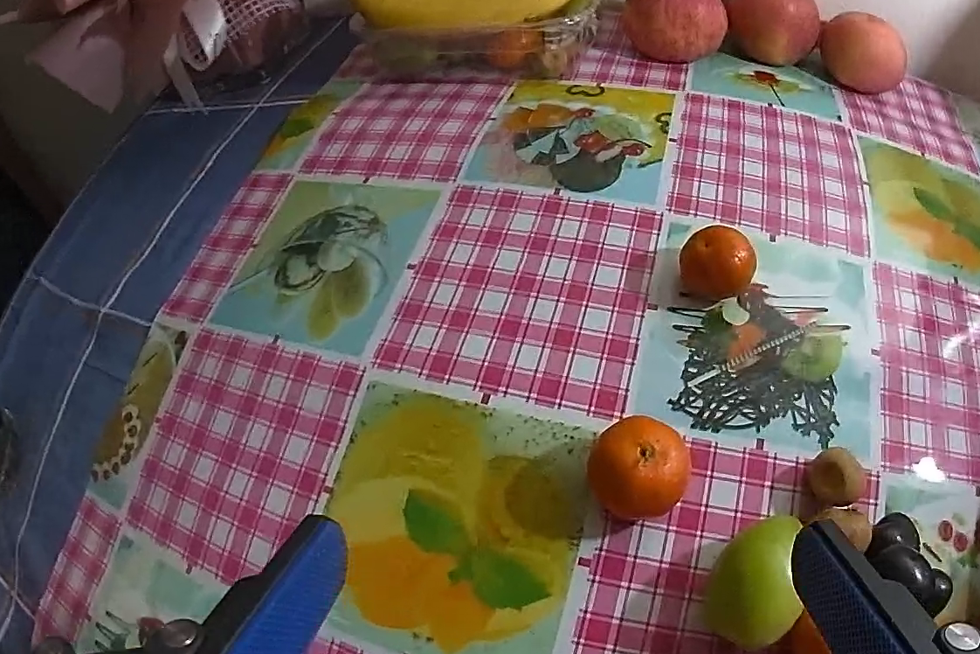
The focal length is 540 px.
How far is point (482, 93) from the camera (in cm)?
34.7
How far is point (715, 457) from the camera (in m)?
0.224
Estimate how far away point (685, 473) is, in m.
0.198
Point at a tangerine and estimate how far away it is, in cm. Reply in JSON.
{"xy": [638, 467], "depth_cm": 19.1}
